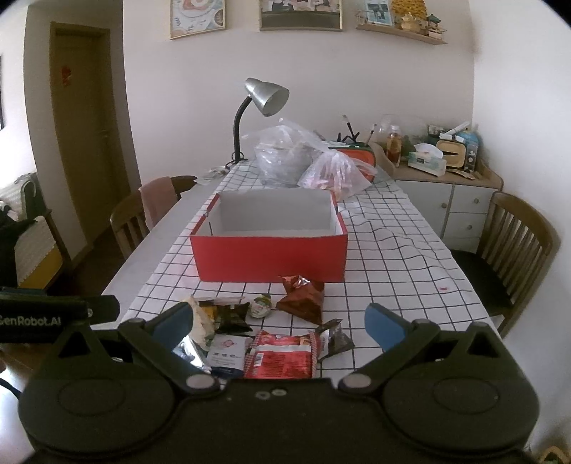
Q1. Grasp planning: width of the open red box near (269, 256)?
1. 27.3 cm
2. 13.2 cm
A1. 1

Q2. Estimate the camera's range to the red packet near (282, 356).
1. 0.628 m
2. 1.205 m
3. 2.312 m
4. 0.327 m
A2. 4

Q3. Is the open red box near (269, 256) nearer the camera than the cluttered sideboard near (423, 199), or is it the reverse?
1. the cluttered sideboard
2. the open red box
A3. 2

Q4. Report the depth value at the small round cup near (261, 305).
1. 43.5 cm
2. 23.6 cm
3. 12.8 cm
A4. 1

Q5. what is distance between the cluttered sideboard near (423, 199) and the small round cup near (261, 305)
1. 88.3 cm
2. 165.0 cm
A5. 1

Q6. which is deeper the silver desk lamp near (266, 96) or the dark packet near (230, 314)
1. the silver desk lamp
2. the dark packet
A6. 1

